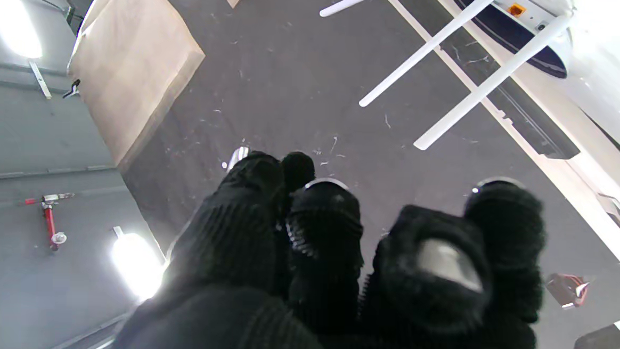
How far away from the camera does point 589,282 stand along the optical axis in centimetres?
50.0

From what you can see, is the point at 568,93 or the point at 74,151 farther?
the point at 74,151

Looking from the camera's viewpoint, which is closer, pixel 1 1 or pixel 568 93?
pixel 568 93

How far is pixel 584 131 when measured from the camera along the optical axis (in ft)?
1.551

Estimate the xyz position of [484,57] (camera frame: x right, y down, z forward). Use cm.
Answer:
(31.4, -21.1, 52.6)

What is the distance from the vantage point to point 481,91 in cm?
25.4

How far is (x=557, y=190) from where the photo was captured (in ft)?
1.649

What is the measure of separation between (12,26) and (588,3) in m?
3.598

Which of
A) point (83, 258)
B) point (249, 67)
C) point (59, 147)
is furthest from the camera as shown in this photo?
point (59, 147)

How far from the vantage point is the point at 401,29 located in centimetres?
58.5

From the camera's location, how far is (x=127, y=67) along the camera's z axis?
3.287 ft

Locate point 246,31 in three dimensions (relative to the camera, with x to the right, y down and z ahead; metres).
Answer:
(-0.165, -0.372, 0.760)

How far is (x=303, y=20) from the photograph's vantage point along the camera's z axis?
0.685 meters

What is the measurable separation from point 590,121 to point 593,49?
25.0 centimetres

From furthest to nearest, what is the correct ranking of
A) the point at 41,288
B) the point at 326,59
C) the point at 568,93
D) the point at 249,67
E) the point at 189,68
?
1. the point at 41,288
2. the point at 189,68
3. the point at 249,67
4. the point at 326,59
5. the point at 568,93

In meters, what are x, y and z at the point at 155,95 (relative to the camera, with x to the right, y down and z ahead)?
(-0.507, -0.258, 0.950)

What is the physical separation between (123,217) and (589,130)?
8.342 feet

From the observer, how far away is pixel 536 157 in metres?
0.509

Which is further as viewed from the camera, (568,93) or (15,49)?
(15,49)

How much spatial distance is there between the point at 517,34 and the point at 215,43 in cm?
72.0

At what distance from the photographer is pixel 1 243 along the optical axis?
1.608 m

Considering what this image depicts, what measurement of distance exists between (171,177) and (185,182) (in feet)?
0.217

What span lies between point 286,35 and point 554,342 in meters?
0.848
